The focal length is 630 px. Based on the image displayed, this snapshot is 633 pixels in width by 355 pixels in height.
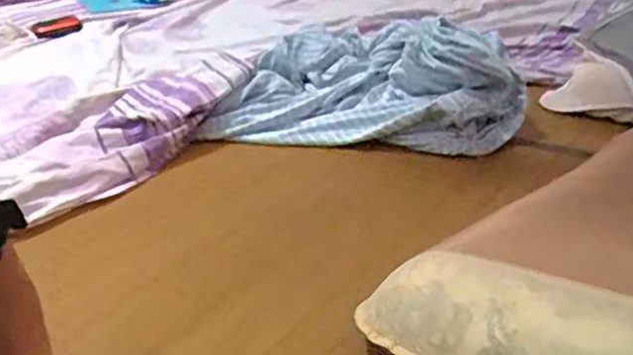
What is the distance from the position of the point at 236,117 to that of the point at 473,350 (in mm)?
647

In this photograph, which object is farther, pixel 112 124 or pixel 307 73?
pixel 307 73

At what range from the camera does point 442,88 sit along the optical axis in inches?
37.40

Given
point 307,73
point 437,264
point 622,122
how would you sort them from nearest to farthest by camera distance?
point 437,264 < point 622,122 < point 307,73

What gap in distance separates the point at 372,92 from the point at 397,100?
4.8cm

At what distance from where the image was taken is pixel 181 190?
85.9 centimetres

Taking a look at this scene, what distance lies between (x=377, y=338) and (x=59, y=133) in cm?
63.4

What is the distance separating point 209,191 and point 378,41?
44.7 centimetres

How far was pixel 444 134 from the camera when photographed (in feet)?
3.091

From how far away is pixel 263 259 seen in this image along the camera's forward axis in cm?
70.7

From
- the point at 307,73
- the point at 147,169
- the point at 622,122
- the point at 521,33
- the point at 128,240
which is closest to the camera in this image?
the point at 128,240

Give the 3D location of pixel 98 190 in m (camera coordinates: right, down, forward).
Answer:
(-0.295, 0.017, 0.860)

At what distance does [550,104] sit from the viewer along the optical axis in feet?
3.589

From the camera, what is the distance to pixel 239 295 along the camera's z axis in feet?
2.189

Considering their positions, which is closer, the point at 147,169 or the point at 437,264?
the point at 437,264

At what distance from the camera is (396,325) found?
0.536m

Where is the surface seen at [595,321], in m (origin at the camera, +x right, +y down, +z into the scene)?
(0.194, 0.100, 0.438)

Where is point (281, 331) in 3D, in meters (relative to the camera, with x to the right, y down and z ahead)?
(-0.034, 0.151, 0.621)

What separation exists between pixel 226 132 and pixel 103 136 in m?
0.187

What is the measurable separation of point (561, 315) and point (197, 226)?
0.454m

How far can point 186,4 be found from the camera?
5.676 feet

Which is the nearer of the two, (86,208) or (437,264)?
(437,264)

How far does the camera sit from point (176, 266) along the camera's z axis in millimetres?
716
